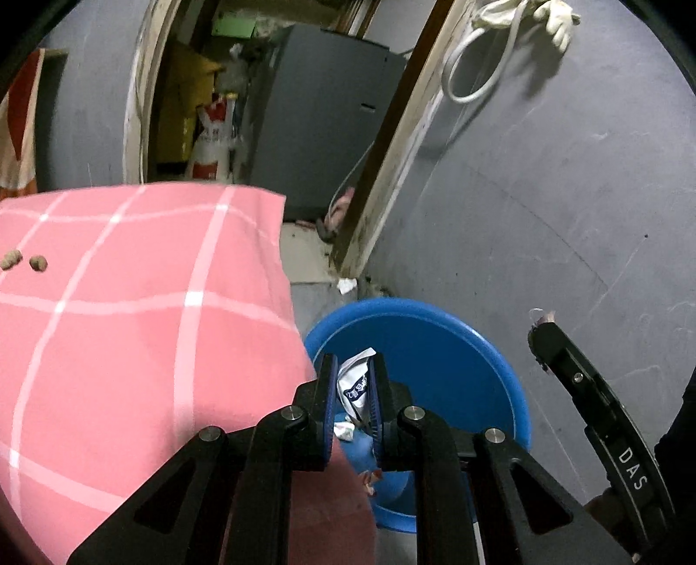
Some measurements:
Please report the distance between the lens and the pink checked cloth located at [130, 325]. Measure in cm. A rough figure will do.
10 centimeters.
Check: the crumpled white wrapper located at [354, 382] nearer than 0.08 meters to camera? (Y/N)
N.
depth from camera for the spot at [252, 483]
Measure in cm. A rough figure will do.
5 centimeters.
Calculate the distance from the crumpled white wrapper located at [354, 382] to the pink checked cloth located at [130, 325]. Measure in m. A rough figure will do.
0.12 meters.
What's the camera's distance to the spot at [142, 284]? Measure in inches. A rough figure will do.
5 inches.
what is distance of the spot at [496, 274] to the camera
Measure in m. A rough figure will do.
0.59 meters.
